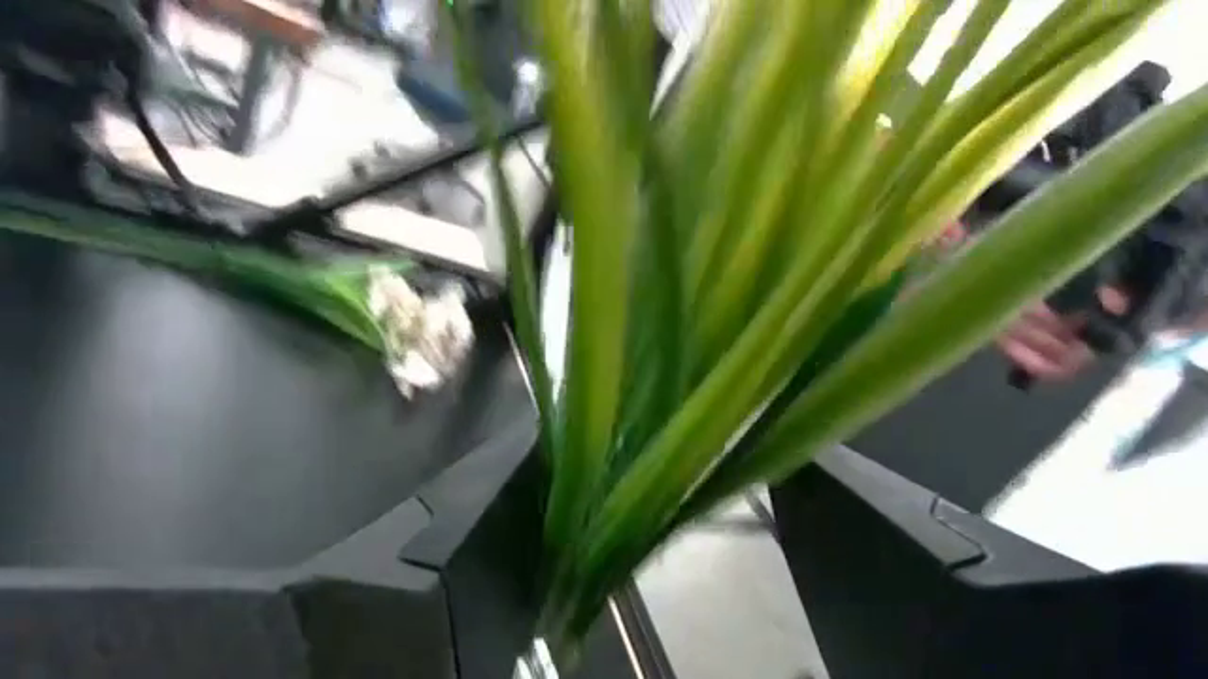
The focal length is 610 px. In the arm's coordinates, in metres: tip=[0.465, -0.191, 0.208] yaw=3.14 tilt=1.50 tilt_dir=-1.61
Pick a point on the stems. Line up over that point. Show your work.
Stems: at (623, 359)
Where the gripper would land: below the picture
Offset right in the picture: about -0.020 m
Offset up in the picture: about -0.021 m (measured parallel to the ground, though from here the point appears above the landing spot)
Picture right, in the arm's axes = (cos(yaw), sin(yaw)) = (cos(3.14), sin(3.14)) = (-1.000, 0.002)
Picture up, in the arm's axes = (-sin(yaw), cos(yaw)) = (-0.002, -1.000)
Move = offset right * picture right + offset up * picture up = -0.020 * (-1.000, 0.002) + (-0.021) * (-0.002, -1.000) = (0.020, 0.021) m
Target = tip + move = (0.465, -0.191) + (0.020, 0.021) = (0.485, -0.170) m
Length of the move = sqrt(0.020^2 + 0.021^2) = 0.029 m
Lined up before the move (within 0.02 m)? 0.029 >= 0.02, so no
